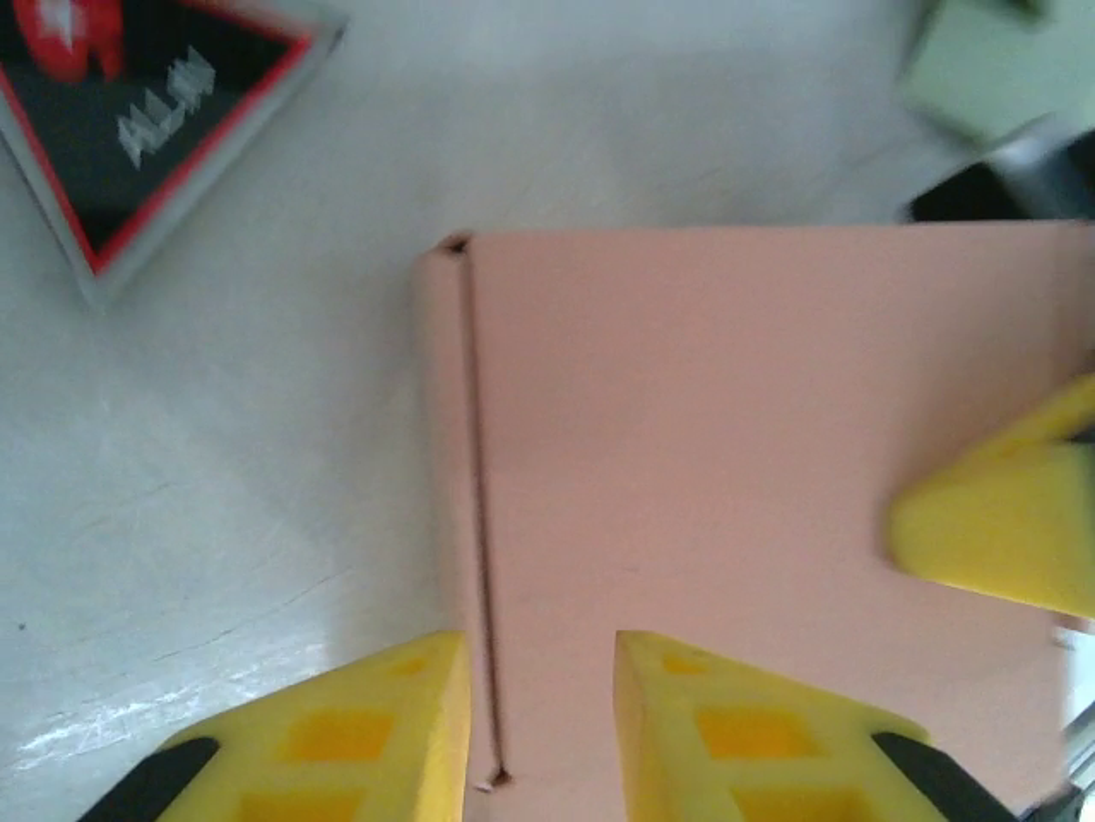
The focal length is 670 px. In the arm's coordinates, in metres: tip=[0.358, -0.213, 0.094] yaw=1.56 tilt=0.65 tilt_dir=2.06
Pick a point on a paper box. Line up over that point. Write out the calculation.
Paper box: at (736, 463)
Spot straight below the gripper: (359, 525)
Error right in the picture ~ 0.055 m
Error up in the picture ~ 0.019 m
Picture right, in the arm's axes = (cos(yaw), sin(yaw)) = (cos(1.56), sin(1.56)) = (0.011, 1.000)
Picture up, in the arm's axes = (-sin(yaw), cos(yaw)) = (-1.000, 0.011)
Move = error right * picture right + error up * picture up = 0.055 * (0.011, 1.000) + 0.019 * (-1.000, 0.011) = (-0.018, 0.055) m
Goal = tip + move = (0.358, -0.213) + (-0.018, 0.055) = (0.340, -0.158) m
Length of the move = sqrt((-0.018)**2 + 0.055**2) = 0.058 m
Lined up already (within 0.02 m)? 0.058 >= 0.02, so no
